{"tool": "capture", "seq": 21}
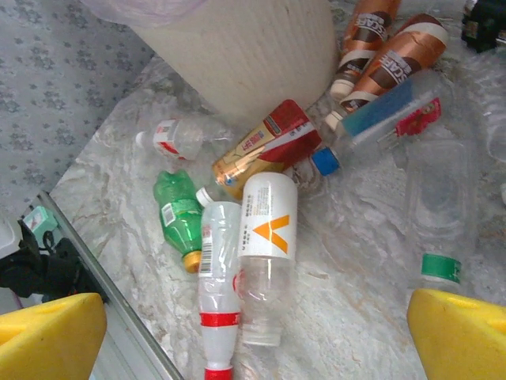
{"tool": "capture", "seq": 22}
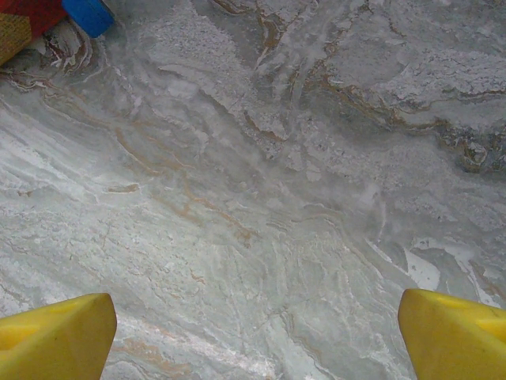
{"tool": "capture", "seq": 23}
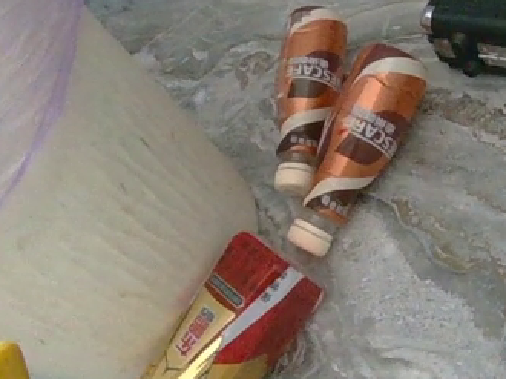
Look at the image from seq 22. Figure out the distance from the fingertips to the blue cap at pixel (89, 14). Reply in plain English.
Straight-line range from the fingertips to the blue cap at pixel (89, 14): 239 mm.
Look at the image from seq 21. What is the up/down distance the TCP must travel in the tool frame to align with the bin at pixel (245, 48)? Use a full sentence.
In the gripper frame, the vertical correction needed to align with the bin at pixel (245, 48) is 69 mm up.
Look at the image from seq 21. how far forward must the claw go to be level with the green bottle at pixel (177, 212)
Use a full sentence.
For the fingertips to be even with the green bottle at pixel (177, 212), the arm must advance 292 mm.
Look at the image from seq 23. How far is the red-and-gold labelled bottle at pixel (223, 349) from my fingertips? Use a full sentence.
The red-and-gold labelled bottle at pixel (223, 349) is located 308 mm from the end effector's fingertips.
